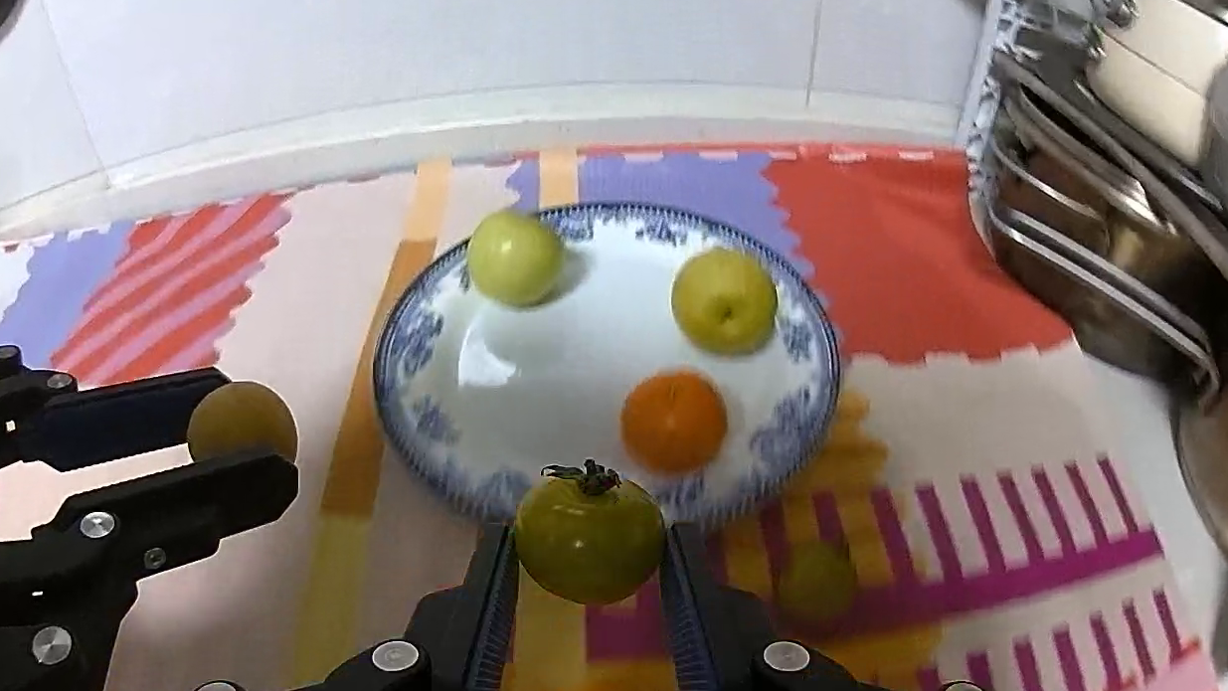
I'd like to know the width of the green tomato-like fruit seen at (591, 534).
Approximately 29 millimeters.
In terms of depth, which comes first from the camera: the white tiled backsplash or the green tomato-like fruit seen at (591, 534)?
The green tomato-like fruit.
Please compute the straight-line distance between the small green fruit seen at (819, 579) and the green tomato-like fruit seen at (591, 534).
Approximately 120 millimeters.
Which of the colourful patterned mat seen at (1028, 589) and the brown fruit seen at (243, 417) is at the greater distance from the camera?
The colourful patterned mat.
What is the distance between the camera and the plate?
Approximately 260 millimeters.
